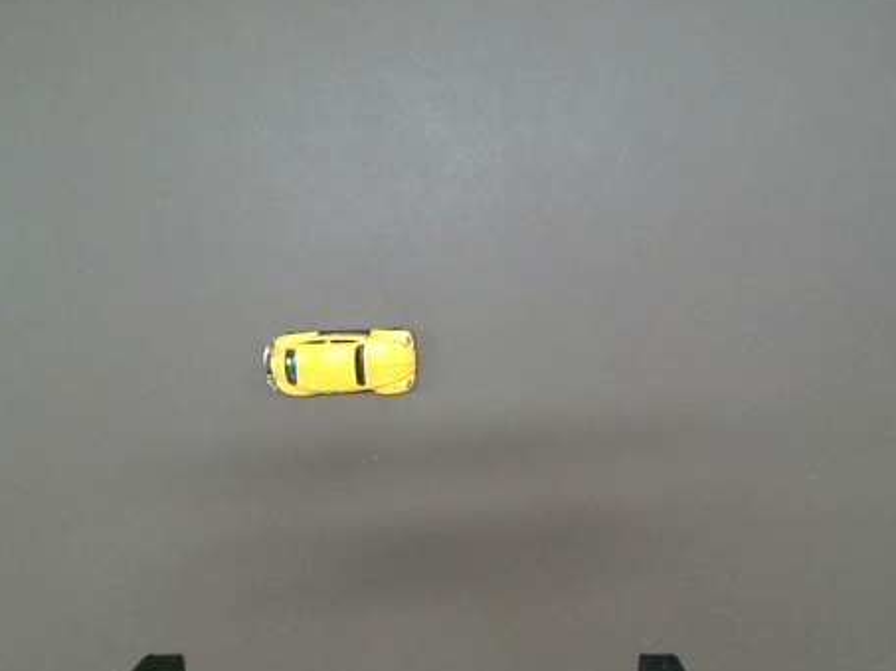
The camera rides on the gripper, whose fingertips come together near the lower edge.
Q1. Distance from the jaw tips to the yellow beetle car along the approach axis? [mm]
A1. 380 mm

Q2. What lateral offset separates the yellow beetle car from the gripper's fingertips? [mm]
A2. 80 mm left

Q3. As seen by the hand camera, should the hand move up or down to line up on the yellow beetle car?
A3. up

